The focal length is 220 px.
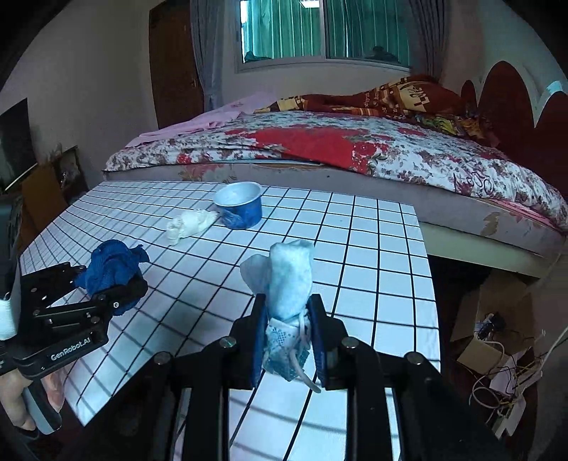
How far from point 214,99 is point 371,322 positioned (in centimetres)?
222.0

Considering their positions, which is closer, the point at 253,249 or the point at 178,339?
the point at 178,339

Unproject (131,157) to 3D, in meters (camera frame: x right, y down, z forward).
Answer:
(-0.608, -0.339, 0.654)

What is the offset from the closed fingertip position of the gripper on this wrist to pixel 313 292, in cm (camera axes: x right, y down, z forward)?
(3.0, 1.8, 11.1)

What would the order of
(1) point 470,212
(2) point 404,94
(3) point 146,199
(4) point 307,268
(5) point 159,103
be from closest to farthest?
(4) point 307,268
(1) point 470,212
(3) point 146,199
(2) point 404,94
(5) point 159,103

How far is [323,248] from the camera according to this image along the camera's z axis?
11.73 inches

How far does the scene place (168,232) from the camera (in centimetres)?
30.6

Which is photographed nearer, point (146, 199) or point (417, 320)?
point (417, 320)

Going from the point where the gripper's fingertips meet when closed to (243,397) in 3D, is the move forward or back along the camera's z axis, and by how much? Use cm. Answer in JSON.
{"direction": "forward", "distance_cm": 2.2}

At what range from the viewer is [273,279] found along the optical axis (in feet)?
0.348

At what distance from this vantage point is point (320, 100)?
1.137m

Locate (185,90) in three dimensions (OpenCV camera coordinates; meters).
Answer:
(-1.081, -1.643, 1.728)

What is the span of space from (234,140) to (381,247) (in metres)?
0.451

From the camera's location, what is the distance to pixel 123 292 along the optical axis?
0.131 m

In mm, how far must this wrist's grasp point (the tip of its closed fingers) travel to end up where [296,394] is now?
94

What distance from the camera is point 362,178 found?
1.447 ft

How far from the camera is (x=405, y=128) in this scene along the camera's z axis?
2.324 ft

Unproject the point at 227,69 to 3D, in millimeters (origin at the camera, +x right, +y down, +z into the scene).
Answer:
(-574, -1701, 1566)

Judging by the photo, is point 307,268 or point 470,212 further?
point 470,212

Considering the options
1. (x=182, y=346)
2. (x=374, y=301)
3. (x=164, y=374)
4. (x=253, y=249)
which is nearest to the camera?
(x=164, y=374)

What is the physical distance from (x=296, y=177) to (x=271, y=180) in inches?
2.63

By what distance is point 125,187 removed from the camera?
0.583m

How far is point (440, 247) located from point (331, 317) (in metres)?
0.554

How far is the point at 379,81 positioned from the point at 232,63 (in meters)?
1.363

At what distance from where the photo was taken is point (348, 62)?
128.6cm

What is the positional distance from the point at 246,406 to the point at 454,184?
537mm

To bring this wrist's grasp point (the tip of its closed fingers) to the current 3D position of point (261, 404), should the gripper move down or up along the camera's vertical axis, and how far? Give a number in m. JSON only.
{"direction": "down", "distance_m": 0.099}
